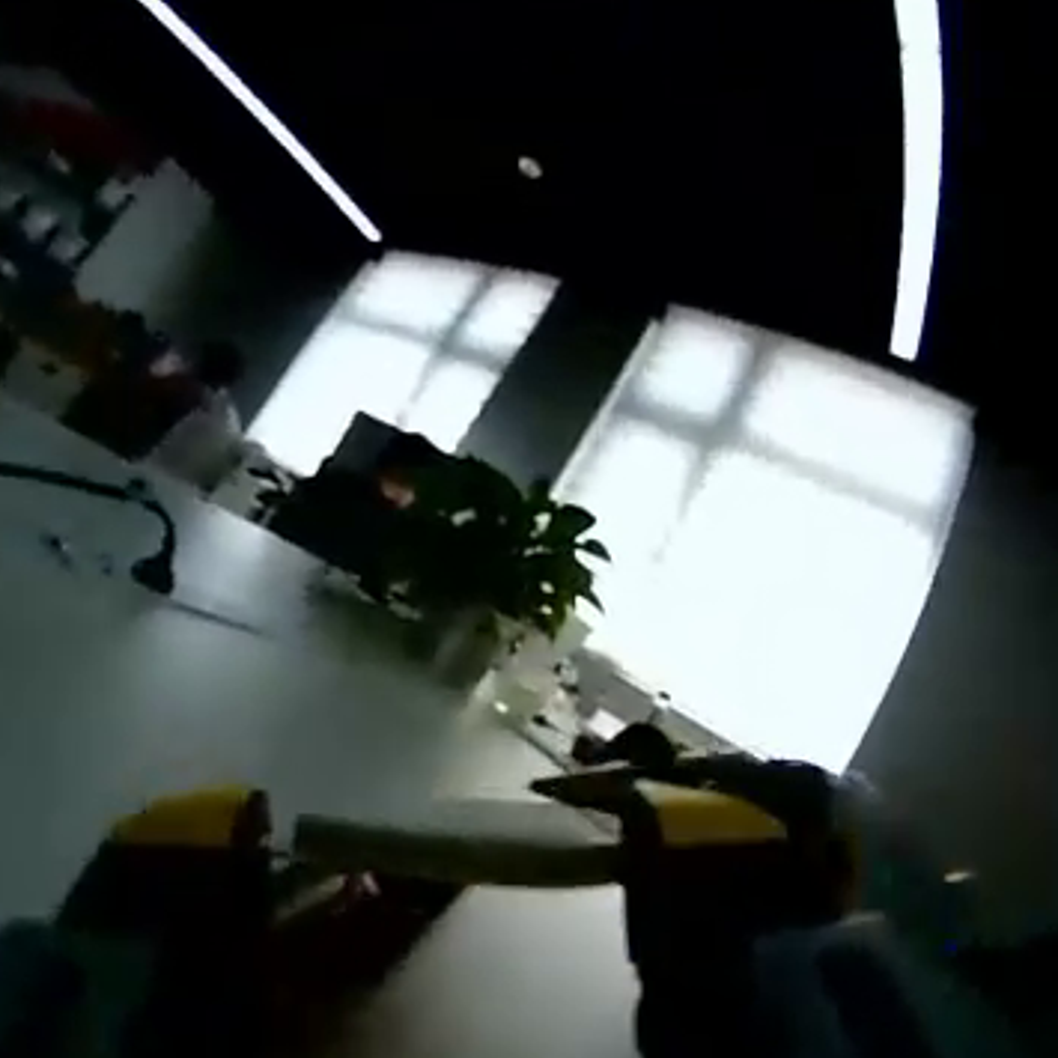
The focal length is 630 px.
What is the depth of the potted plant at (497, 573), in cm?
117.1
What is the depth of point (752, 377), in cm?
270.1
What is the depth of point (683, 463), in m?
2.72
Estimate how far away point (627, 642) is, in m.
2.57
